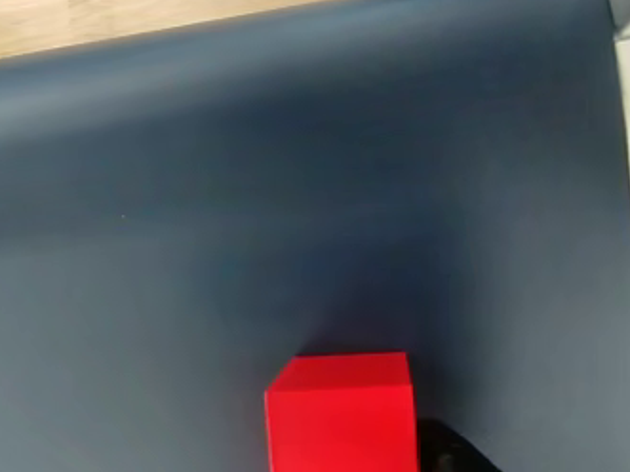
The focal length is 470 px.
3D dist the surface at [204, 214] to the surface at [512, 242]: 8 cm
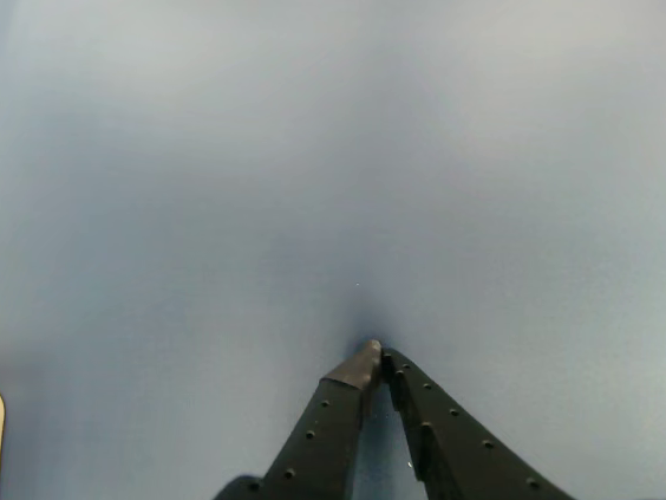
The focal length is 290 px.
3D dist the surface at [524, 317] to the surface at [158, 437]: 15 cm
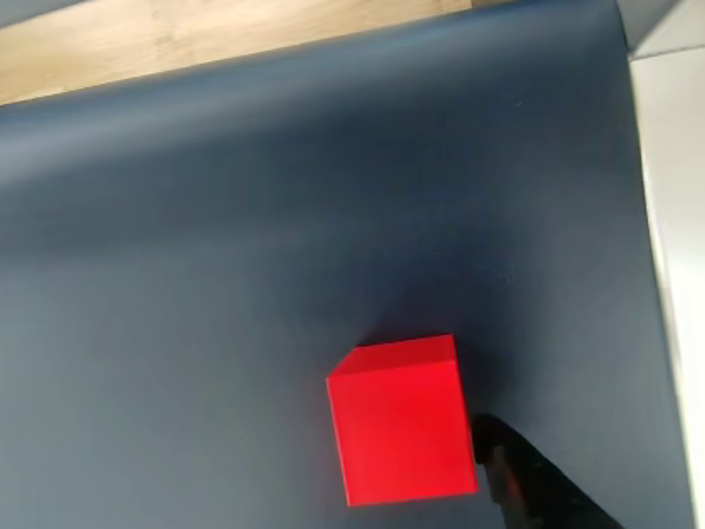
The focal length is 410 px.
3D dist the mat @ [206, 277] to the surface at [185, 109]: 5 cm
